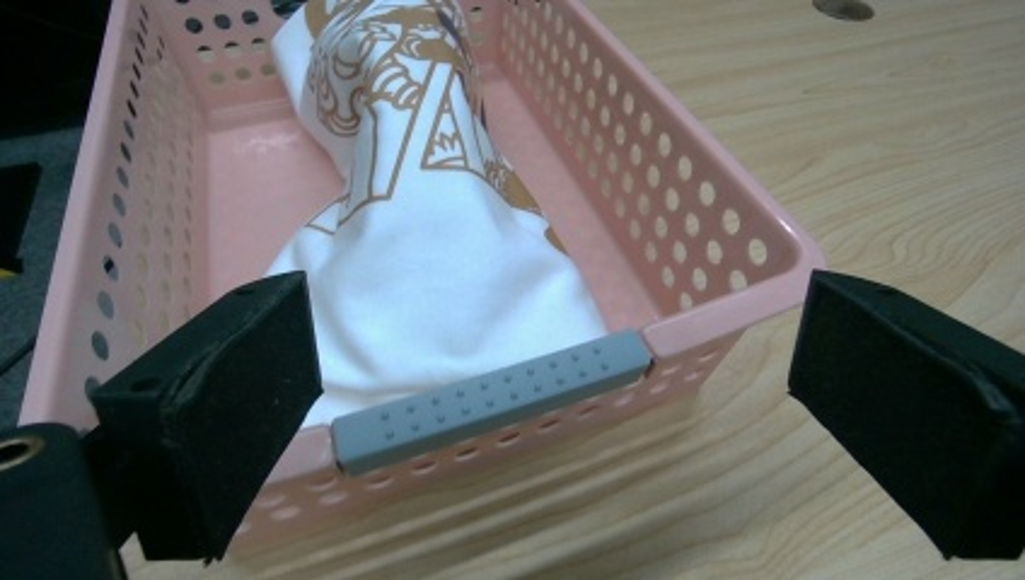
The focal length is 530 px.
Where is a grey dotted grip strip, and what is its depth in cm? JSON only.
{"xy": [431, 419], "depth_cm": 12.0}
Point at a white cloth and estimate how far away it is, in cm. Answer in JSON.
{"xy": [450, 296], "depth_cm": 17.8}
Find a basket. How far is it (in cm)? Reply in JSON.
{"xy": [204, 175], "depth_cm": 28.4}
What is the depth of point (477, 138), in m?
0.199
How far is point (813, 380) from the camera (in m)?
0.088
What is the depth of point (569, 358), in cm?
13.0
